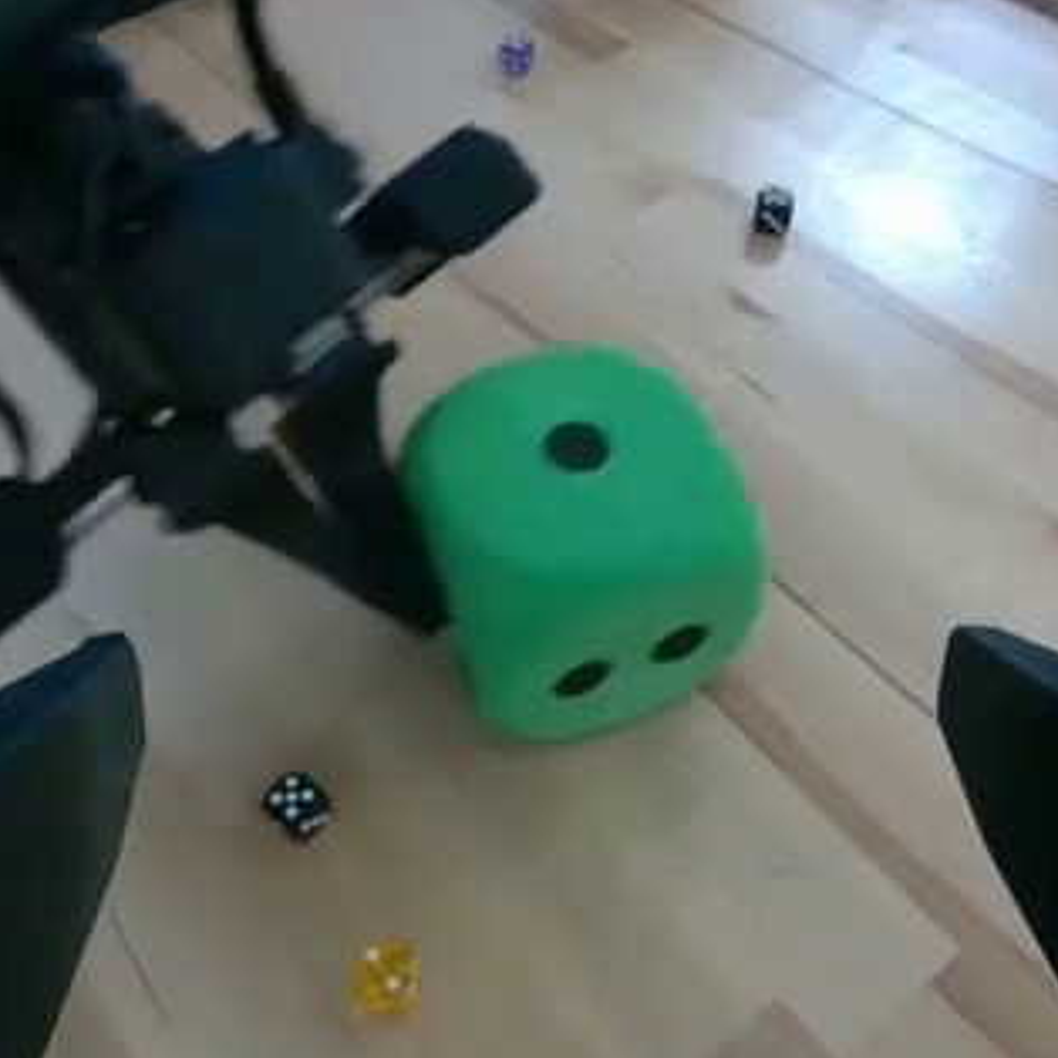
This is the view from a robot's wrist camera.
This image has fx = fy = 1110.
**Question:** Camera distance of the bright green die in centimetres? Leave out the unit.
**Answer:** 26.9

**Question:** What's the grasp width for the bright green die in centimetres? Leave out the unit.
**Answer:** 7.7

